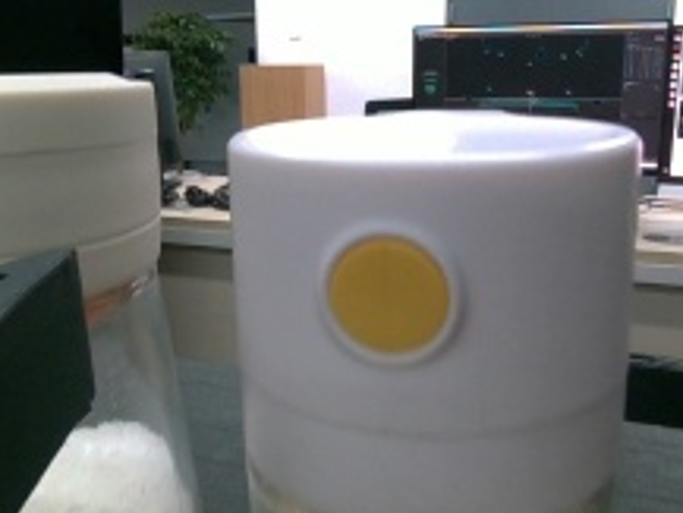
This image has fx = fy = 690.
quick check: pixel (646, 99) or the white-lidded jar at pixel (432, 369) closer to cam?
the white-lidded jar at pixel (432, 369)
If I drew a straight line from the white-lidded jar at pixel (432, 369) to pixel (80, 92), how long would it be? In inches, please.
3.3 inches
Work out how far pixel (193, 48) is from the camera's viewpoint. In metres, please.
4.191 metres
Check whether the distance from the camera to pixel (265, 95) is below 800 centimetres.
yes
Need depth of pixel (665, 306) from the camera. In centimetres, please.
134.0 centimetres
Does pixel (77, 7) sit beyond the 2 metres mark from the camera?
no
